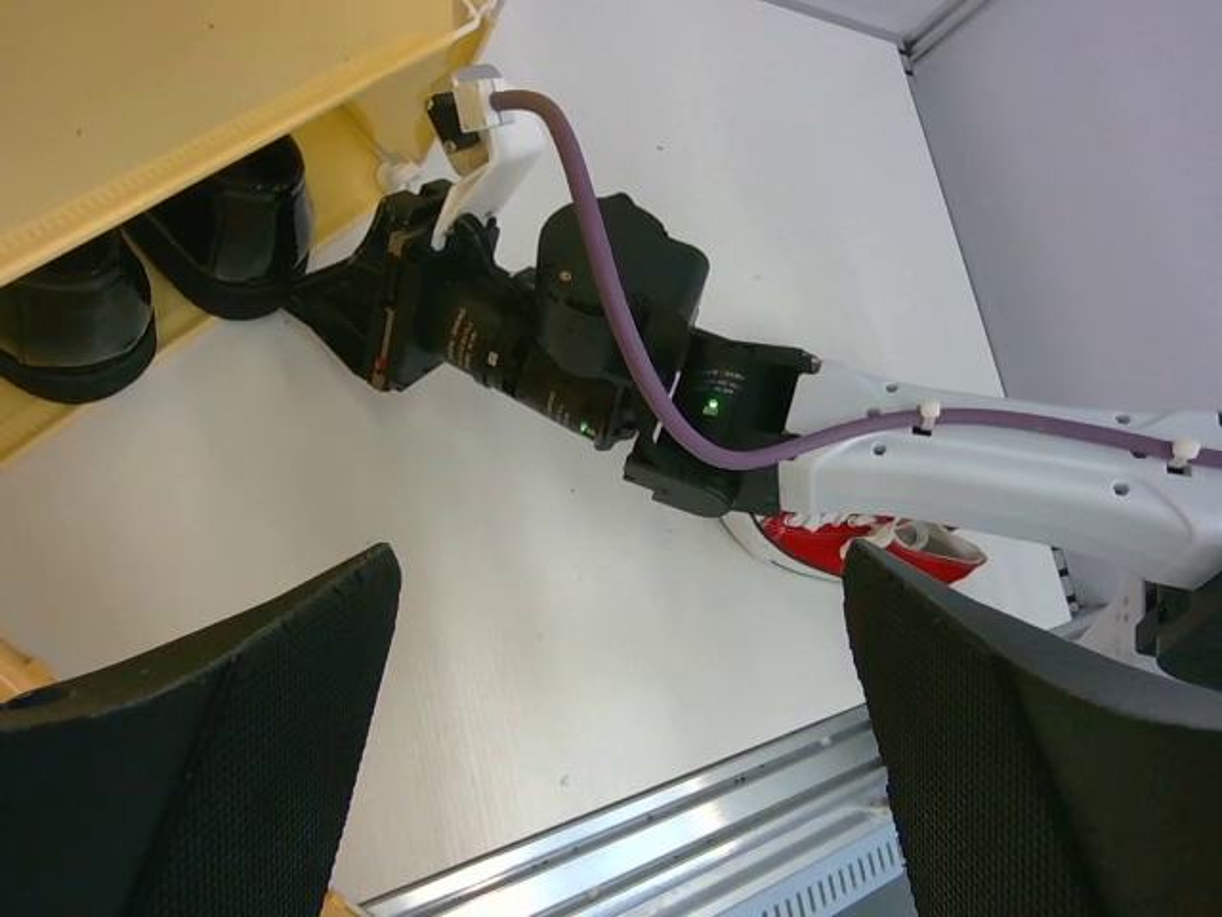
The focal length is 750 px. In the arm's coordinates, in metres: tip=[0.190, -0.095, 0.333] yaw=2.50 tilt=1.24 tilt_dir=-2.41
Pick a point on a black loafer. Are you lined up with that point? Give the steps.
Black loafer: pixel (226, 239)
Spot straight below the gripper: (334, 650)
Gap right in the image ≈ -0.088 m
Gap up in the image ≈ 0.208 m
Image right, in the arm's axes = (cos(yaw), sin(yaw)) = (cos(2.50), sin(2.50)) = (-0.801, 0.598)
Image up, in the arm's axes = (-sin(yaw), cos(yaw)) = (-0.598, -0.801)
Move = gap right × image right + gap up × image up = -0.088 × (-0.801, 0.598) + 0.208 × (-0.598, -0.801) = (-0.054, -0.219) m
Target = tip + move = (0.190, -0.095) + (-0.054, -0.219) = (0.136, -0.314) m
Distance to move = √((-0.054)² + (-0.219)²) = 0.226 m
Lined up (within 0.02 m)? 0.226 ≥ 0.02, so no
